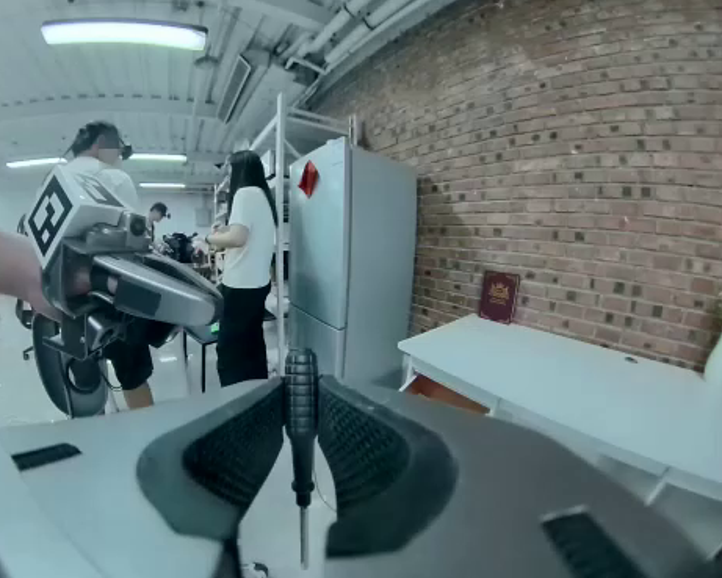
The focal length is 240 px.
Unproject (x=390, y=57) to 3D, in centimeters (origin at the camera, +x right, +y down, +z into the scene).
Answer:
(30.6, -160.6, 126.6)

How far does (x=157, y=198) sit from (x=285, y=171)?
11.916ft

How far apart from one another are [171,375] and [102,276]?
1.88 metres

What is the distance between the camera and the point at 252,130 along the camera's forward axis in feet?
8.63

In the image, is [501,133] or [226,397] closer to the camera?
[226,397]

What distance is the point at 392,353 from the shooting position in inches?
55.98

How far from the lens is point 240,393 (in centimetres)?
8.7

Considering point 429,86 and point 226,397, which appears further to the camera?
point 429,86

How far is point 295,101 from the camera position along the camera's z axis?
6.514ft

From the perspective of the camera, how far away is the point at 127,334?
0.541 ft

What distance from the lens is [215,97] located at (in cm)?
204.4

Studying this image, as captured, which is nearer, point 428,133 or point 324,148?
point 324,148

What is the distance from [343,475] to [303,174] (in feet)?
4.00

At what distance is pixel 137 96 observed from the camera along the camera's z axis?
147.8 cm

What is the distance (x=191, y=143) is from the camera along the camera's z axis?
298.9cm

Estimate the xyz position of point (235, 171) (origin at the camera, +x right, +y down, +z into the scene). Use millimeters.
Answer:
(-624, -603, 1010)

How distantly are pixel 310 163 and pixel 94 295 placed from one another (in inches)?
44.58

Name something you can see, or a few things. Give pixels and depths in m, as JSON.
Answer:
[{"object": "screwdriver", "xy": [298, 433], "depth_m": 0.104}]
